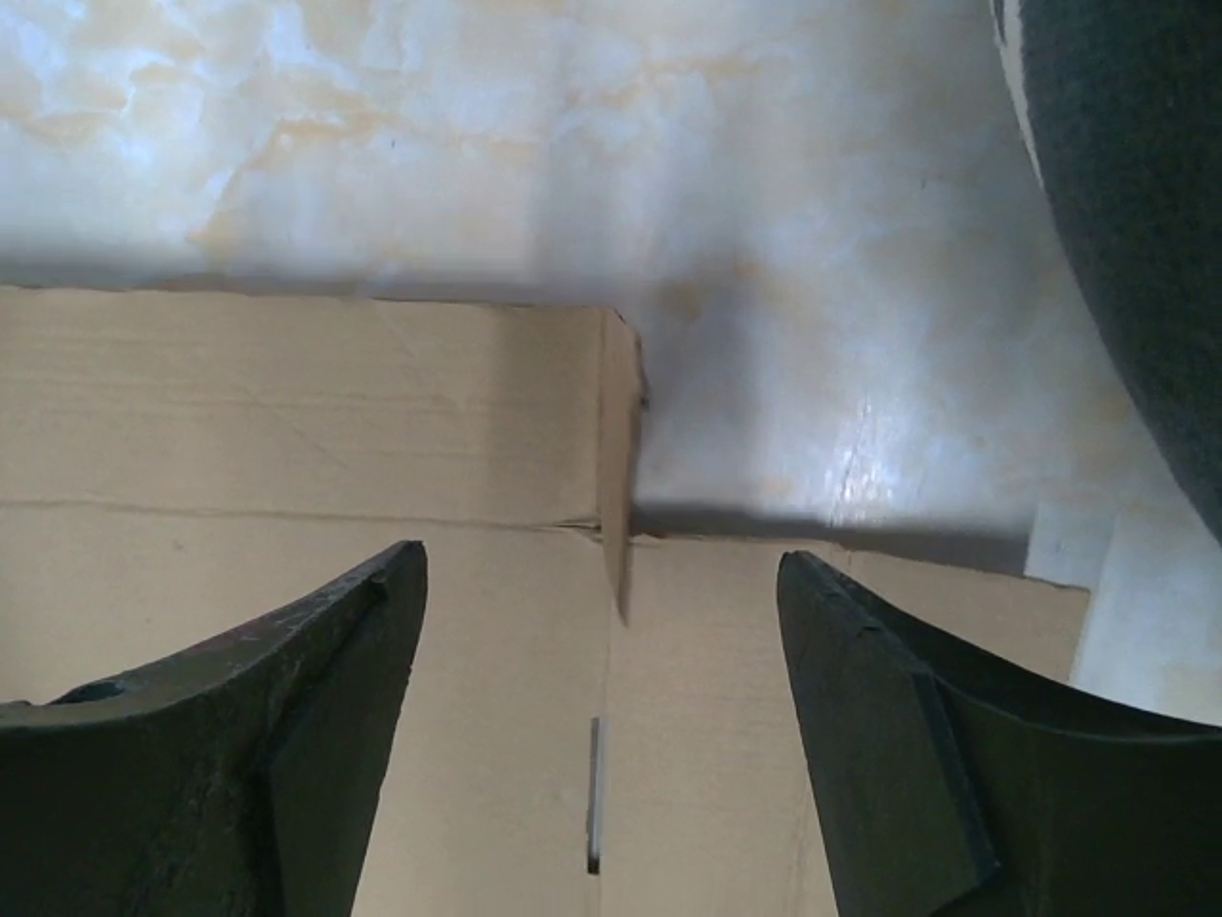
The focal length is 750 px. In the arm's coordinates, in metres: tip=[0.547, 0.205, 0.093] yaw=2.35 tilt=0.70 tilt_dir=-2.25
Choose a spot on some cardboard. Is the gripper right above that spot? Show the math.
Cardboard: pixel (214, 449)
Spot straight below the gripper: (616, 495)
Gap right in the picture ~ -0.120 m
Gap up in the picture ~ 0.011 m
Picture right, in the arm's axes = (cos(yaw), sin(yaw)) = (cos(2.35), sin(2.35)) = (-0.703, 0.711)
Picture up, in the arm's axes = (-sin(yaw), cos(yaw)) = (-0.711, -0.703)
Move = gap right * picture right + gap up * picture up = -0.120 * (-0.703, 0.711) + 0.011 * (-0.711, -0.703) = (0.077, -0.093) m
New position = tip + move = (0.547, 0.205) + (0.077, -0.093) = (0.624, 0.112) m
Distance to move = sqrt(0.077**2 + (-0.093)**2) = 0.121 m
Lined up (within 0.02 m)? 0.121 >= 0.02, so no
